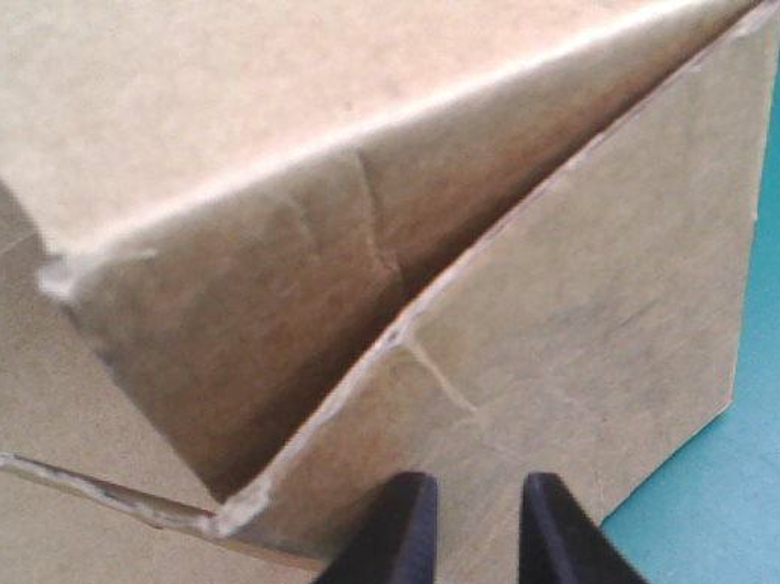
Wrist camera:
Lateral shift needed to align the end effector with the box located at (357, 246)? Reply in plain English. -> The side-to-side move that centers the gripper on the box located at (357, 246) is 1.5 centimetres to the left.
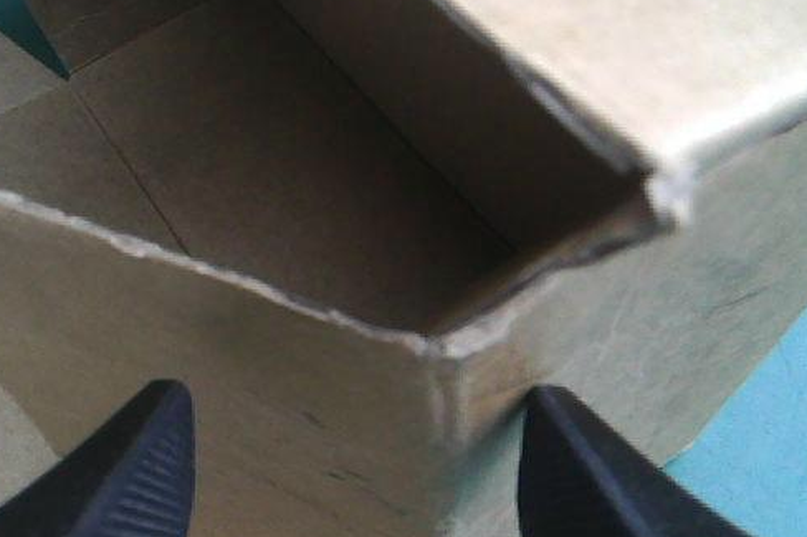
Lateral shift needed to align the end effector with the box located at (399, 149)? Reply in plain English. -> The side-to-side move that centers the gripper on the box located at (399, 149) is 2.0 centimetres to the right.
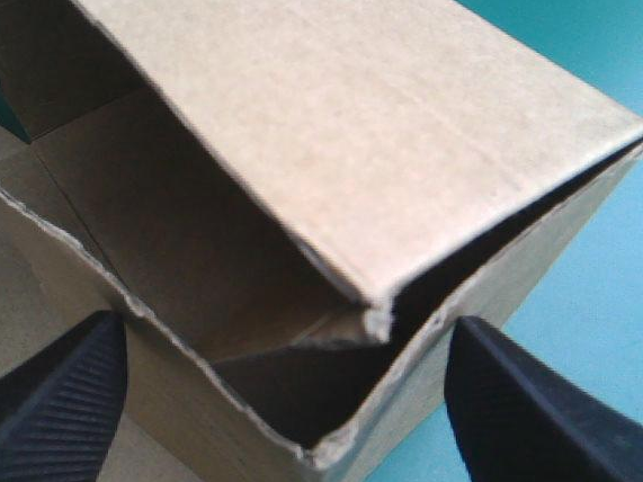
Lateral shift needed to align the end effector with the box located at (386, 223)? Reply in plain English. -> The side-to-side move that centers the gripper on the box located at (386, 223) is 1.9 centimetres to the right.
